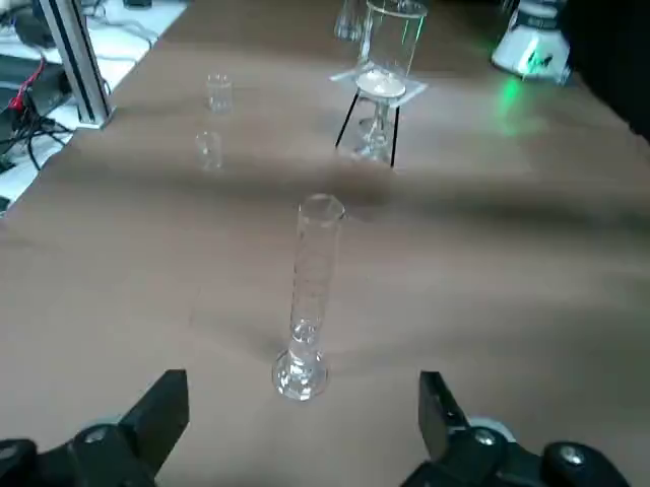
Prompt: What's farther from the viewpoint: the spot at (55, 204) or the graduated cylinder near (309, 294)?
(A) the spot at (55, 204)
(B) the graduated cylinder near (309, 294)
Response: (A)

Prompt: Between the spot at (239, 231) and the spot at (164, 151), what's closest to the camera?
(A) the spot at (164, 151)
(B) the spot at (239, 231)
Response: (B)

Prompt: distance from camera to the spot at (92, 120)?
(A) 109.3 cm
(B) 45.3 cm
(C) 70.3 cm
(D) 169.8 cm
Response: (C)

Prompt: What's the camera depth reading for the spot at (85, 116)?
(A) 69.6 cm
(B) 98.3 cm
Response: (A)

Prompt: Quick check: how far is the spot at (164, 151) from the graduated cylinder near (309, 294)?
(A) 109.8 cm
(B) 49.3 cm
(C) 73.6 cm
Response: (B)

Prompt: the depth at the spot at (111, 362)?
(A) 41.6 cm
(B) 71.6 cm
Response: (A)

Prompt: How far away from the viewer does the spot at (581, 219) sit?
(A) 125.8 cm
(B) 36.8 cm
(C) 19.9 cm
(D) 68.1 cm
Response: (D)

